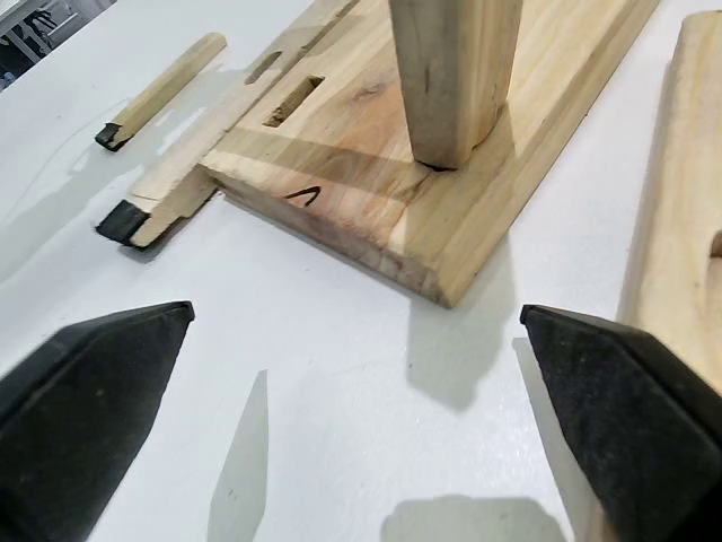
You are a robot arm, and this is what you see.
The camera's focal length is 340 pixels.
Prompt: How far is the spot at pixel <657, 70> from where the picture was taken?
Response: About 14.4 cm from the camera.

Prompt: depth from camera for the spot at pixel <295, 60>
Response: 21.0 cm or so.

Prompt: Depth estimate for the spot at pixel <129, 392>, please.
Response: The spot at pixel <129, 392> sits about 7.3 cm away.

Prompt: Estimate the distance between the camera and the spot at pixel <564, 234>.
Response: Somewhere near 11.9 cm.

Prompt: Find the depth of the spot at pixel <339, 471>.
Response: Roughly 10.6 cm.

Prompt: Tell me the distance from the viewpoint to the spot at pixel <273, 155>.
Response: That's 16.1 cm.

